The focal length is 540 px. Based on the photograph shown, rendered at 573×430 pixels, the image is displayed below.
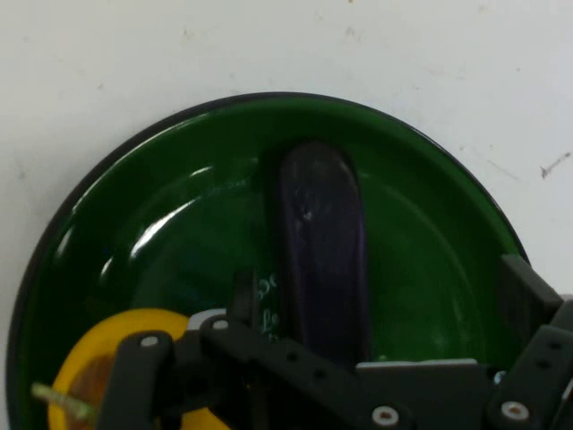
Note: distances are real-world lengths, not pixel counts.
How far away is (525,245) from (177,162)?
0.180 meters

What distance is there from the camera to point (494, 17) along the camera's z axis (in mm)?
289

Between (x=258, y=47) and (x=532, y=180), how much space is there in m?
0.159

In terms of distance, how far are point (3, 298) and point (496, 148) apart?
0.254 m

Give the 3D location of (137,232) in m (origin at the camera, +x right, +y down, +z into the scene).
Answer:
(-0.069, 0.008, 0.250)

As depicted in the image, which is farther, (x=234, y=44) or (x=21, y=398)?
(x=234, y=44)

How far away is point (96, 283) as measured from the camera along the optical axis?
0.244 metres

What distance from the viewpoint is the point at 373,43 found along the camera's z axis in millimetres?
283

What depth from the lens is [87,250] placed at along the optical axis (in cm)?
24.0

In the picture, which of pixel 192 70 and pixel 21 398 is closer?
pixel 21 398

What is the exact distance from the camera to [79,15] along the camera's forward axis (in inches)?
10.48

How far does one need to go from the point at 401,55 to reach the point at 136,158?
147mm

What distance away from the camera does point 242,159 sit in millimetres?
256

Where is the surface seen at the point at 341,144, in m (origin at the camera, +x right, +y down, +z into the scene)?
(0.026, -0.033, 0.256)

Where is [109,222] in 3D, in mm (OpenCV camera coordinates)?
(-79, 4, 242)

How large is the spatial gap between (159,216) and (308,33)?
0.119 meters

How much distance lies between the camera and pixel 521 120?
11.51 inches

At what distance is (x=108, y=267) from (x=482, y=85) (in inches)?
8.32

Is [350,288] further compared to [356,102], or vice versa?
[356,102]

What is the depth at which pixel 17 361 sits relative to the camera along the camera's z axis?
0.221 metres

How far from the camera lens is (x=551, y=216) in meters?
0.286
